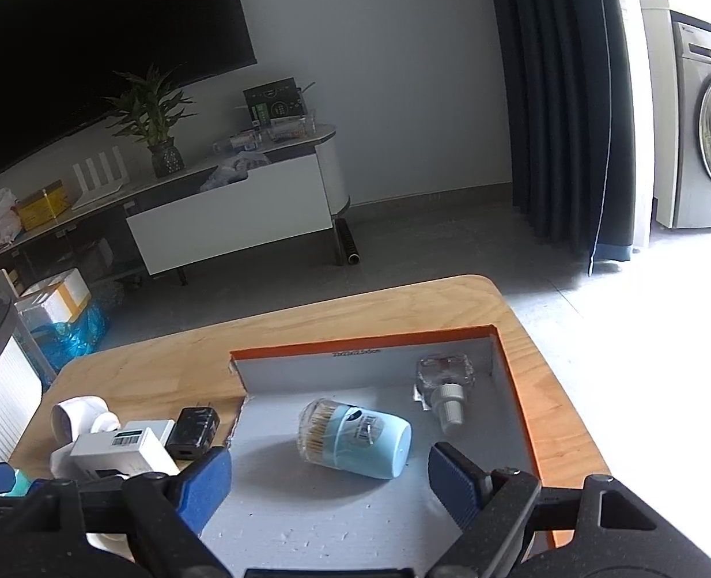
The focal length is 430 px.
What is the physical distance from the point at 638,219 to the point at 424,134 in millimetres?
821

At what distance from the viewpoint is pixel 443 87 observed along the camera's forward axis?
1441 millimetres

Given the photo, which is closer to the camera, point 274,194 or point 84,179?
point 274,194

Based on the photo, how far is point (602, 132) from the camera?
0.932 meters

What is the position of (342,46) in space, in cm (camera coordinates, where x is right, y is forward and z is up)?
(-3.3, 135.1, 86.2)

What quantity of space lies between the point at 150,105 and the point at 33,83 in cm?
59.6

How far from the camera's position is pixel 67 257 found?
126.0 cm

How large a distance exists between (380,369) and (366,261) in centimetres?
107.9

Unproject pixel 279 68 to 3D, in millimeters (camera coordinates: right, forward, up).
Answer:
(-254, 1369, 792)

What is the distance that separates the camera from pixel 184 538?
6.0 centimetres

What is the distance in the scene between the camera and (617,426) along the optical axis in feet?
2.275

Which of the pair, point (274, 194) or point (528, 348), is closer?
point (528, 348)

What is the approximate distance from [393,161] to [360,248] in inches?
15.09

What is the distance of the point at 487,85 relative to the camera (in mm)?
1430

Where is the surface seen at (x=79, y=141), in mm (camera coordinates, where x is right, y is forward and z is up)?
(-1043, 1353, 615)

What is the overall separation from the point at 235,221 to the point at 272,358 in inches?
36.04

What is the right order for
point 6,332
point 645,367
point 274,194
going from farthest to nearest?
point 274,194
point 645,367
point 6,332

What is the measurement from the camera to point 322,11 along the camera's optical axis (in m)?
1.278

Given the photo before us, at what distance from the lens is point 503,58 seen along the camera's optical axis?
1.299 m

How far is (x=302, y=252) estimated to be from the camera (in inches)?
61.54

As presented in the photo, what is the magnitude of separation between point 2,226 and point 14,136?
15.43 inches

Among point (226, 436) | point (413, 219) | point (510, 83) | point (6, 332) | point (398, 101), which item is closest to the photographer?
point (226, 436)

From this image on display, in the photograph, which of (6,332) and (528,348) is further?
(6,332)
